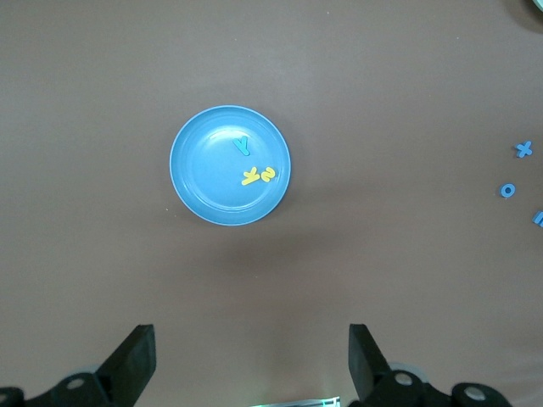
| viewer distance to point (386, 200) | 584 millimeters |
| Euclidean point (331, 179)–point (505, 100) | 321 millimeters |
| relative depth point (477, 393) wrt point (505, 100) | -457 millimeters |
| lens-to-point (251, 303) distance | 621 millimeters |
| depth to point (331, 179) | 572 millimeters |
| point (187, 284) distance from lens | 608 millimeters |
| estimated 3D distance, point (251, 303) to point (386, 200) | 313 millimeters |
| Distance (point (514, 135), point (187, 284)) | 638 millimeters |
